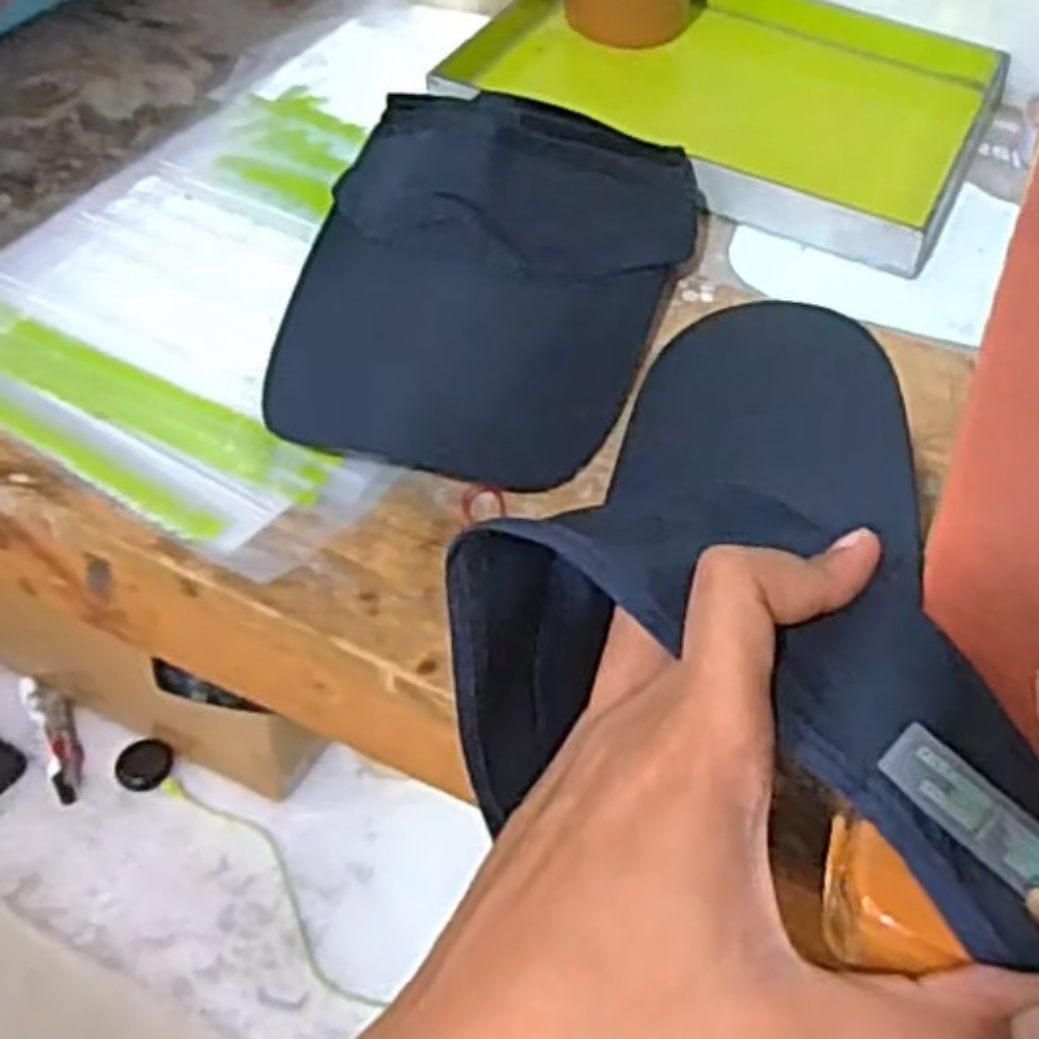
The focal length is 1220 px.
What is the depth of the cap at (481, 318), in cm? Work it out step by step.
Opposite edges: (553, 107), (423, 474)
Actual size ≈ 18.3 cm
Apparent size = √((553 - 423)² + (474 - 107)²) = 389 px
Distance = focal length · actual size / apparent size = 1220 · 18.3 / 389 = 57.4 cm
